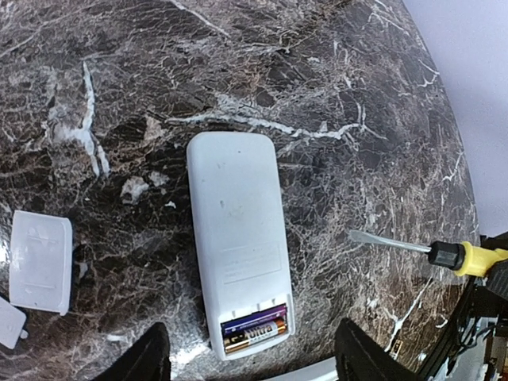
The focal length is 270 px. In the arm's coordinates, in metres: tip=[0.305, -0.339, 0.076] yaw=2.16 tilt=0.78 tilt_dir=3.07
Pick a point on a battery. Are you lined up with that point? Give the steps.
Battery: pixel (255, 335)
Where the gripper would land if it went straight down: (203, 307)
Error right in the image ~ 0.030 m
Error up in the image ~ -0.021 m
Image right, in the arm's axes = (cos(yaw), sin(yaw)) = (cos(2.16), sin(2.16)) = (-0.556, 0.831)
Image up, in the arm's axes = (-sin(yaw), cos(yaw)) = (-0.831, -0.556)
Move = error right * image right + error up * image up = 0.030 * (-0.556, 0.831) + (-0.021) * (-0.831, -0.556) = (0.001, 0.037) m
Goal = tip + move = (0.305, -0.339) + (0.001, 0.037) = (0.306, -0.302) m
Distance to move = sqrt(0.001**2 + 0.037**2) = 0.037 m
Lined up (within 0.02 m)? 0.037 >= 0.02, so no
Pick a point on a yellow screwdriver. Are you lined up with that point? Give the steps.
Yellow screwdriver: pixel (464, 258)
Where the gripper would land if it went straight down: (203, 307)
Error right in the image ~ 0.101 m
Error up in the image ~ 0.020 m
Image right, in the arm's axes = (cos(yaw), sin(yaw)) = (cos(2.16), sin(2.16)) = (-0.556, 0.831)
Image up, in the arm's axes = (-sin(yaw), cos(yaw)) = (-0.831, -0.556)
Move = error right * image right + error up * image up = 0.101 * (-0.556, 0.831) + 0.020 * (-0.831, -0.556) = (-0.073, 0.073) m
Goal = tip + move = (0.305, -0.339) + (-0.073, 0.073) = (0.232, -0.266) m
Distance to move = sqrt((-0.073)**2 + 0.073**2) = 0.103 m
Lined up (within 0.02 m)? 0.103 >= 0.02, so no
